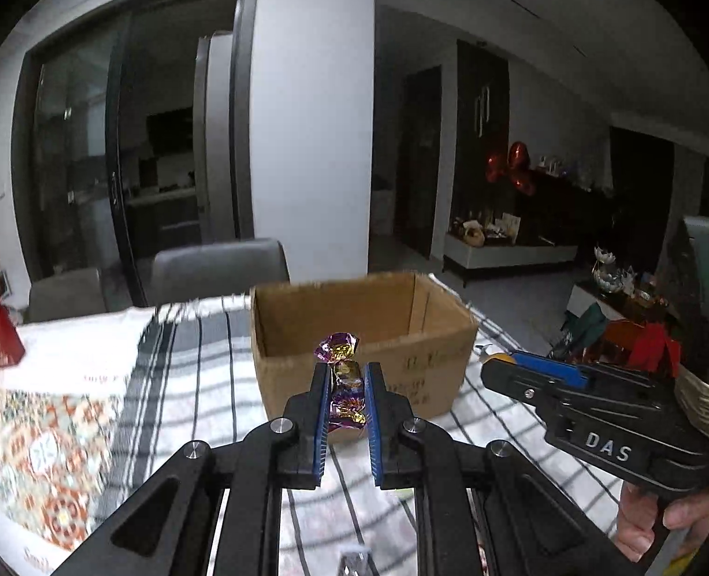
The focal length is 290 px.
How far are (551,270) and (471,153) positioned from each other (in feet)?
5.814

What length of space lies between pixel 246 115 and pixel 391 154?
2644 mm

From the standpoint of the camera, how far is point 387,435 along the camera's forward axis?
0.076 metres

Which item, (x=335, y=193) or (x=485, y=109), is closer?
(x=335, y=193)

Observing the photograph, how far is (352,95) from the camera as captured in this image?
3.821ft

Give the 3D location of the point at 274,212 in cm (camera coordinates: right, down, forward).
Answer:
(-38.6, -36.9, 131.7)

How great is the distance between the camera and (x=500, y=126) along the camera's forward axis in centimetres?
220.7

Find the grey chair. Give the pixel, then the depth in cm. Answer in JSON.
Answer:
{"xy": [218, 269], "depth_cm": 66.1}

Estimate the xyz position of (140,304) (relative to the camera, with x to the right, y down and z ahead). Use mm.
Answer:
(-1268, 86, 1349)

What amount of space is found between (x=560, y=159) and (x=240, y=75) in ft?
11.427

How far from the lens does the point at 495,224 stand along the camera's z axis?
8.234 feet

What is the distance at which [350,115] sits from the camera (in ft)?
3.971

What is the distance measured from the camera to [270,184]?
1.253 meters

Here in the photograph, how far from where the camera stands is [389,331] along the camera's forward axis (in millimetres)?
438

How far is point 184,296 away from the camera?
2.063 ft

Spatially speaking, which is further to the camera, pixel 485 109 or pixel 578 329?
pixel 485 109

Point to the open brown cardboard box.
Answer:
(364, 336)

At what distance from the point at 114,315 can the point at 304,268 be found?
1.033 metres

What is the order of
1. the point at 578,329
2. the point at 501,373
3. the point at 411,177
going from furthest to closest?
the point at 411,177 → the point at 578,329 → the point at 501,373
